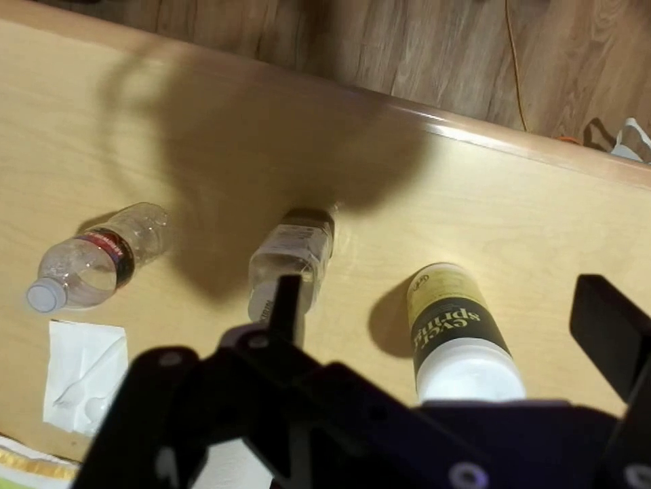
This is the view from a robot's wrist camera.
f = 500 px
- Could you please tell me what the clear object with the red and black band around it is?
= A plastic bottle
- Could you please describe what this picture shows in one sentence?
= A black gripper is held over a light tan table with two clear plastic bottles, a yellow and black container with a white top, and some white paper on it, with a wood-look floor beyond.
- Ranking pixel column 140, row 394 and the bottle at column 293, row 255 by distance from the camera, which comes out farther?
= bottle at column 293, row 255
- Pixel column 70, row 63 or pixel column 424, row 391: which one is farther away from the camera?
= pixel column 70, row 63
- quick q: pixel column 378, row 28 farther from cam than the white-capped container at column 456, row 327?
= yes
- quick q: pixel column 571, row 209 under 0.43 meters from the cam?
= no
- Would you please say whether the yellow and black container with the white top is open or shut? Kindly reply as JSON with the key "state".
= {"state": "shut"}
